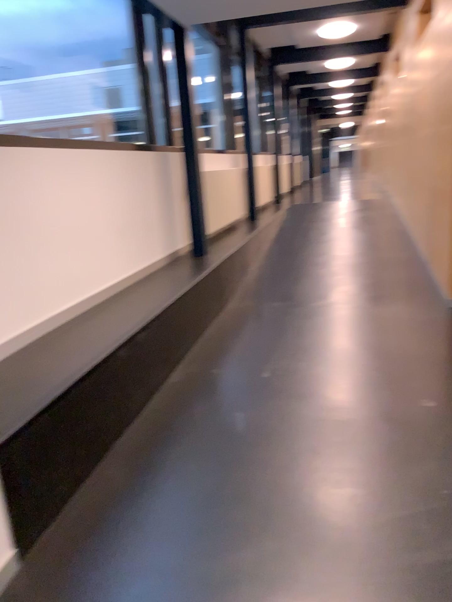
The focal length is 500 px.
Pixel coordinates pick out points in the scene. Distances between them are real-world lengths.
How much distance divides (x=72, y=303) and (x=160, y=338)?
0.64 meters

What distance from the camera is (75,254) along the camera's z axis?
345cm

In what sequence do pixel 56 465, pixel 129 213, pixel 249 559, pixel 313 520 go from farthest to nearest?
pixel 129 213 > pixel 56 465 > pixel 313 520 > pixel 249 559

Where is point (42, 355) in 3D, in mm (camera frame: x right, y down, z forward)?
(-919, 306, 2518)

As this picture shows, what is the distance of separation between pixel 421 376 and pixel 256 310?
1.83 metres

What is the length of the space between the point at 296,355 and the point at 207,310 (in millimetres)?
1346

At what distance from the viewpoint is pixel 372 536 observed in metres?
1.84

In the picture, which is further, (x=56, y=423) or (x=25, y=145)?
(x=25, y=145)

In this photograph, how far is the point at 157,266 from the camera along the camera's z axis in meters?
4.79

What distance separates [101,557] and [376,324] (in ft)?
9.58

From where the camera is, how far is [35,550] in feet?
6.20

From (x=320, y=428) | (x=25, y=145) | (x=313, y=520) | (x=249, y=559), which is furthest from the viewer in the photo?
(x=25, y=145)

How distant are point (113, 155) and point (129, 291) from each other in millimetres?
1091

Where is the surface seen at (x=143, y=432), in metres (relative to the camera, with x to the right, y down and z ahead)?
(-0.44, 0.75, 2.69)

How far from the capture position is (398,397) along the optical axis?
2.89m

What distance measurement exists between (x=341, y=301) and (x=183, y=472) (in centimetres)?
286

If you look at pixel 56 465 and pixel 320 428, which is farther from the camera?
pixel 320 428

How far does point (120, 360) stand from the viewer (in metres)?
2.87

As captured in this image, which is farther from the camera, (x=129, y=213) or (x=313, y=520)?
(x=129, y=213)

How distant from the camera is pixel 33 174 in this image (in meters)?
2.93

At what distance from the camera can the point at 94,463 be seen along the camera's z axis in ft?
8.17

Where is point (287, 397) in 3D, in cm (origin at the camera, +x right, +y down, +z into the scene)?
(37, 62, 299)

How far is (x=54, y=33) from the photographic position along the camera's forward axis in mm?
4355
